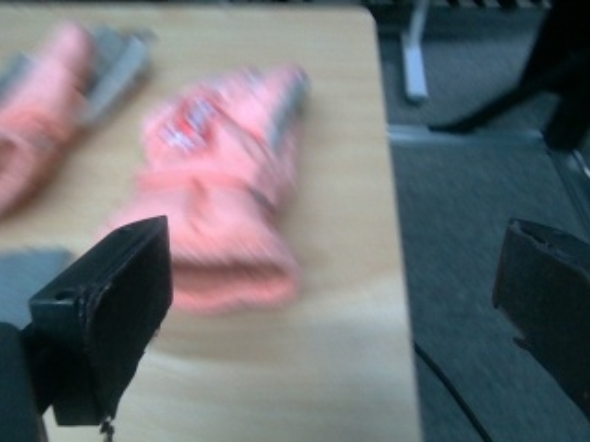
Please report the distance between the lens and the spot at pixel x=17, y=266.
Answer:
Relative to the camera, the spot at pixel x=17, y=266 sits at a depth of 21.4 cm.
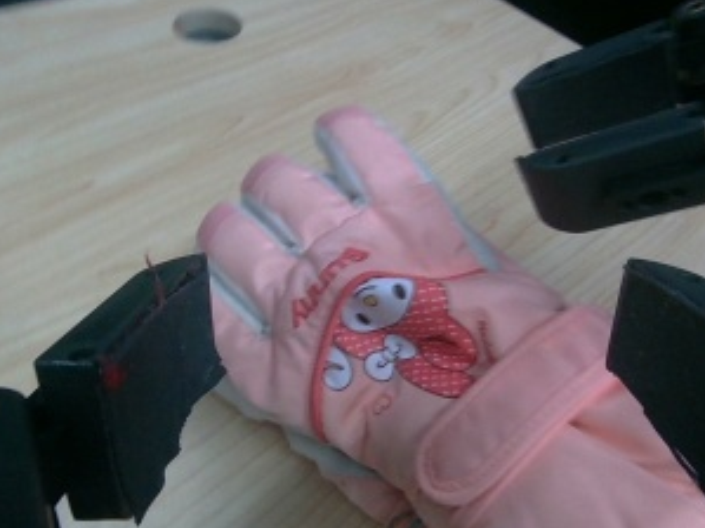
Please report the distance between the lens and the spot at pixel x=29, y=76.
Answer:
Relative to the camera, the spot at pixel x=29, y=76 sits at a depth of 32.8 cm.
